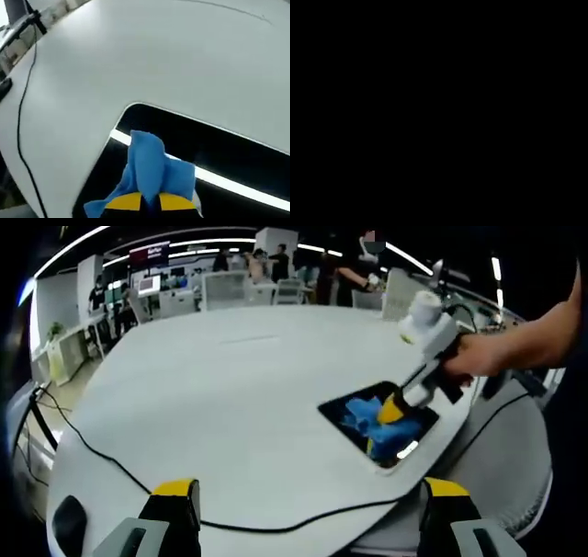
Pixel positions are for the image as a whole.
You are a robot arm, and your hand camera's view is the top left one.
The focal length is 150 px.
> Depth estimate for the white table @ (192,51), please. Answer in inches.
8.5 in
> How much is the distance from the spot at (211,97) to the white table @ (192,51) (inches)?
3.6 in
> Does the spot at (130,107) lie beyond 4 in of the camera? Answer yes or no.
yes
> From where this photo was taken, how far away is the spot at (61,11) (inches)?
126.6 in
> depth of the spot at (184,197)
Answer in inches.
3.9 in
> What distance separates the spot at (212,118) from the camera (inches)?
6.0 in
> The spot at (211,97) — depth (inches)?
6.5 in
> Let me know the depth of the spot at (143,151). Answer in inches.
4.6 in
